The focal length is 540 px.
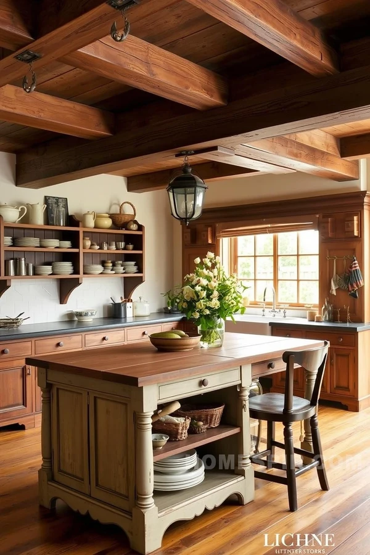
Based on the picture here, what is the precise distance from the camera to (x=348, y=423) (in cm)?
514

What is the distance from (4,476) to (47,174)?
110 inches

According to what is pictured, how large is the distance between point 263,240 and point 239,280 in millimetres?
686

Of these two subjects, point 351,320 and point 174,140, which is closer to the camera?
point 174,140

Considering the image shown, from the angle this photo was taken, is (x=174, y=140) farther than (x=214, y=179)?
No

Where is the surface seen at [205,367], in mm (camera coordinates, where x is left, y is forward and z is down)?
(-118, 3084, 513)

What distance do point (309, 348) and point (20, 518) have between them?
7.32 feet

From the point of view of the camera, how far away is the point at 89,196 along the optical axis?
6.49 m

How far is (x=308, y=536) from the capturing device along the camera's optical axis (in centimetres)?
293

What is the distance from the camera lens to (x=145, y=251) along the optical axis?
22.8ft

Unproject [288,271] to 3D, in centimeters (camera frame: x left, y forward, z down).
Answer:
(-131, 684, -7)

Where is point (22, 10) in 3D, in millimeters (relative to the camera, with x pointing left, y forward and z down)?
(753, 2498, -1238)

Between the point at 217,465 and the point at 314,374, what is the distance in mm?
915

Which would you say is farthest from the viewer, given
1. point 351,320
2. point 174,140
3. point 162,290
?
point 162,290

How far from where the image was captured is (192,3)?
2.20 metres

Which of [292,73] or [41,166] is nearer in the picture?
[292,73]

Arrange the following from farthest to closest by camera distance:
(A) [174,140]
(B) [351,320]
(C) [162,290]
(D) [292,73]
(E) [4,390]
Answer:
(C) [162,290]
(B) [351,320]
(E) [4,390]
(A) [174,140]
(D) [292,73]

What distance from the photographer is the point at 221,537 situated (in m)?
2.95

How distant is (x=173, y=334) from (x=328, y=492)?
1445 mm

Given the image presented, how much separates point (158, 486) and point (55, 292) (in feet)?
11.3

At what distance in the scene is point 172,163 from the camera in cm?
600

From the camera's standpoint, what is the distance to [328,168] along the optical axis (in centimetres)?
518

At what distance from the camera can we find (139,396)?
109 inches
